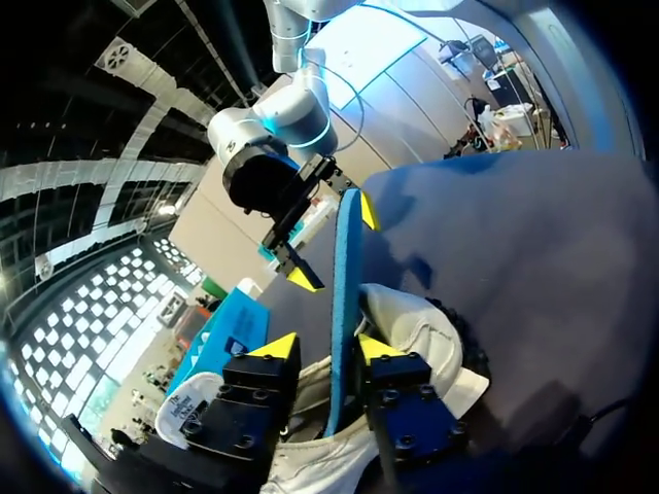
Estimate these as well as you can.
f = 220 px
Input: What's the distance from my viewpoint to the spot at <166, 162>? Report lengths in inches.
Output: 194.8 inches
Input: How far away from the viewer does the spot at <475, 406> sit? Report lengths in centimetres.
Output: 10.5 centimetres
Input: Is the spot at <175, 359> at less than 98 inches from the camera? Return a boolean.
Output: false
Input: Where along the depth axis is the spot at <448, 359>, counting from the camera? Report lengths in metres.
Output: 0.106 metres
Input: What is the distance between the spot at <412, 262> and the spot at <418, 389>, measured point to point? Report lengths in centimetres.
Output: 25.6 centimetres
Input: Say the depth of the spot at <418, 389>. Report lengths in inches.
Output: 2.6 inches
